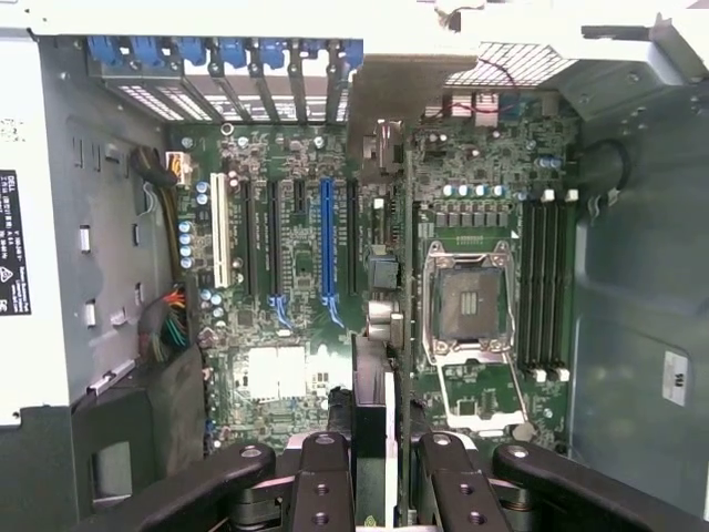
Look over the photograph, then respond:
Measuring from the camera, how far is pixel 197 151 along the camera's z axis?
332 millimetres

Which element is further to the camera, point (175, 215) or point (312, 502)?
point (175, 215)

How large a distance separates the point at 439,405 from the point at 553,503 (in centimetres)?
28.4

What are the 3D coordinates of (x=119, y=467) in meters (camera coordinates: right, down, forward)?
(-0.121, 0.101, 0.222)

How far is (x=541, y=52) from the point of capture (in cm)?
21.5

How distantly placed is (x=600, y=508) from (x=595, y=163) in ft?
1.03

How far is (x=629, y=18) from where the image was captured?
0.21 m

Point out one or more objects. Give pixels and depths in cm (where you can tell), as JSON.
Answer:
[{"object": "empty CPU socket", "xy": [465, 295], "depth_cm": 35.8}, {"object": "gpu", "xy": [382, 266]}]

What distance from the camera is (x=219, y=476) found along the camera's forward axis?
0.09 meters

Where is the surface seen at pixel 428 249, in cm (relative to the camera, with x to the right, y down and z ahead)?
(6.0, -1.7, 35.3)

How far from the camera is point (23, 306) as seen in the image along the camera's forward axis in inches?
7.64

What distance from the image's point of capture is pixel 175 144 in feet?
1.08

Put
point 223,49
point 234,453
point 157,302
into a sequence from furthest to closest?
point 157,302, point 223,49, point 234,453

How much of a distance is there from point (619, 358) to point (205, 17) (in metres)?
0.33

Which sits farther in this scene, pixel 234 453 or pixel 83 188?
pixel 83 188

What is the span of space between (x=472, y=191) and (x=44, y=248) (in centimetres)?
28.6

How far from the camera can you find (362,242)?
0.35 metres

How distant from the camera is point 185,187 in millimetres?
331
